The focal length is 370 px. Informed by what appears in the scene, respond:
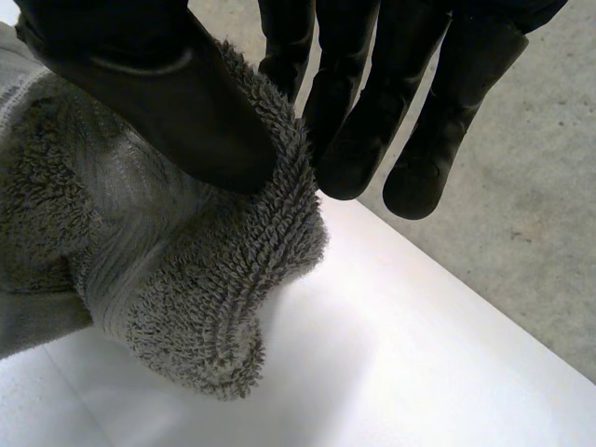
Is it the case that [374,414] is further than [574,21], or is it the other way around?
[574,21]

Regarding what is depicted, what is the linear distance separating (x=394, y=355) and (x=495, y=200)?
33.4 cm

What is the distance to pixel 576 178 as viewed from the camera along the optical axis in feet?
1.64

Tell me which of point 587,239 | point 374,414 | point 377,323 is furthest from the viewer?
point 587,239

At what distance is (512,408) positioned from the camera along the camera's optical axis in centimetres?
36.2

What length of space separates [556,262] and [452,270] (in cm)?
14.2

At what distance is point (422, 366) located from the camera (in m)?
0.35

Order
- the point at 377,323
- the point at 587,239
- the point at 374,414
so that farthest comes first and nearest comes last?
the point at 587,239 > the point at 377,323 > the point at 374,414

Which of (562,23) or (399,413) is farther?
(562,23)

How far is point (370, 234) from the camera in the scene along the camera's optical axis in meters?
0.55

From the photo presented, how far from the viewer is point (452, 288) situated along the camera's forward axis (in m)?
0.54

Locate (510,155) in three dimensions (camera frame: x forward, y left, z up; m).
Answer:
(0.535, -0.318, 0.095)

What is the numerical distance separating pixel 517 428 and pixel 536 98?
0.43 m

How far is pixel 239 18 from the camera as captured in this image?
733 mm

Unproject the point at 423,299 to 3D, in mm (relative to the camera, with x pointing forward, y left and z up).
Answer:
(468, -164, -101)

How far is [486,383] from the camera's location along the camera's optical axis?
380 mm

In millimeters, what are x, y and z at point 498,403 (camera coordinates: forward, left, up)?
(359, -201, -181)

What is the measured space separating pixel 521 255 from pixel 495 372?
21.3cm

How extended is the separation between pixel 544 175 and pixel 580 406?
0.30 m

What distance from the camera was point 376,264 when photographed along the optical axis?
0.48 meters

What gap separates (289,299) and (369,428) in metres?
0.12

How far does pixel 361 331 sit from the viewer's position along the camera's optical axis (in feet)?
1.15

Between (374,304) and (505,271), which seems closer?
(374,304)
